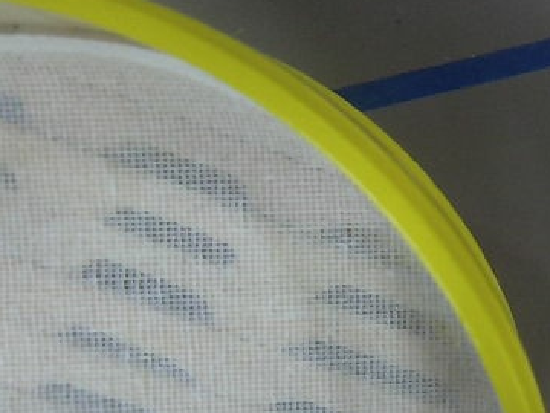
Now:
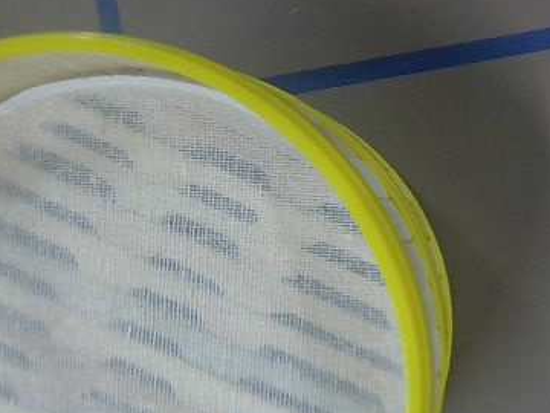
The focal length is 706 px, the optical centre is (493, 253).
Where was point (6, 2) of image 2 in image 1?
out of view
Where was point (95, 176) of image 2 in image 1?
out of view
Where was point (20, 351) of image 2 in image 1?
out of view
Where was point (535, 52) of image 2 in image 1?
out of view
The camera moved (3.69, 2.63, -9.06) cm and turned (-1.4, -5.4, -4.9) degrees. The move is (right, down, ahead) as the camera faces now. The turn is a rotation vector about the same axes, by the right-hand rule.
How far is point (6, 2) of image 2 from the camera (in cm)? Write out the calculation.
Match in image 1: out of view, so can't triangulate
Estimated depth ≈ 37.0 cm
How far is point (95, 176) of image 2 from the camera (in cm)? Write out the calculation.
Match in image 1: out of view, so can't triangulate
Estimated depth ≈ 28.6 cm
